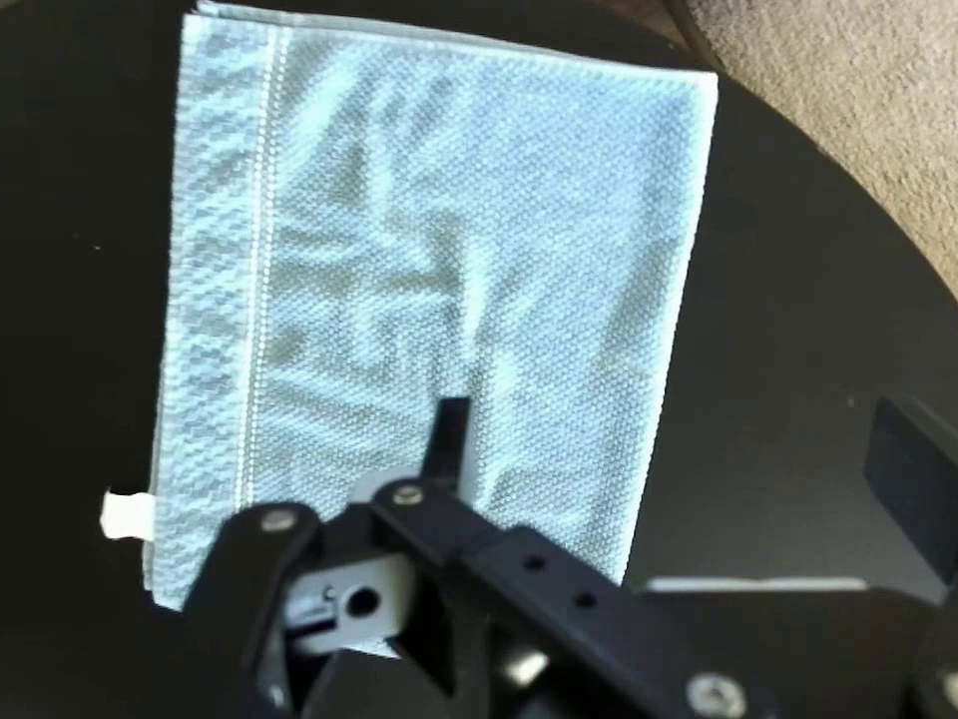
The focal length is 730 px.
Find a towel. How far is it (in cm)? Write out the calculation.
Position in the image: (439, 181)
Endpoints: (168, 303), (670, 343)
Size in pixels = √((670 - 168)² + (343 - 303)²) = 504 px
Physical size ≈ 33.5 cm
Distance = focal length · physical size / size in pixels = 730 · 33.5 / 504 = 48.5 cm
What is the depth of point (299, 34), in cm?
45.2
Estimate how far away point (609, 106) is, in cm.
45.0
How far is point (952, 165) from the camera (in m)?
1.165
